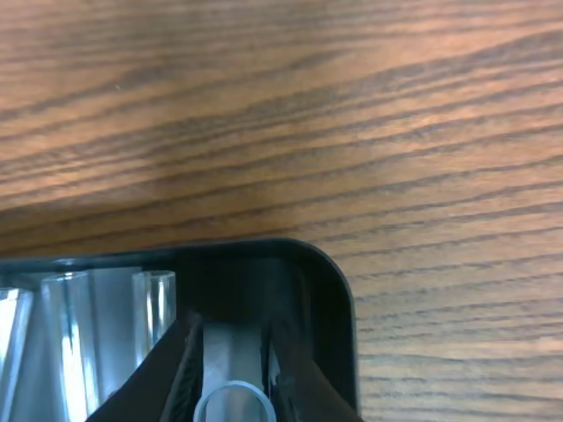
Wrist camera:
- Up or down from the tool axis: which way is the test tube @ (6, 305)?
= down
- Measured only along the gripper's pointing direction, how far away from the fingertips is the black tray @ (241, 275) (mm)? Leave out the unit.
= 54
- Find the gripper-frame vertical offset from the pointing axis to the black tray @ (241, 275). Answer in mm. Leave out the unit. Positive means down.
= 23
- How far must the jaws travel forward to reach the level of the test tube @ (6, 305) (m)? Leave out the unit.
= 0.050
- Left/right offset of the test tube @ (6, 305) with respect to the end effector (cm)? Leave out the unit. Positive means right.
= -9.7
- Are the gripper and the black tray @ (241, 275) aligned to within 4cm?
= Yes.
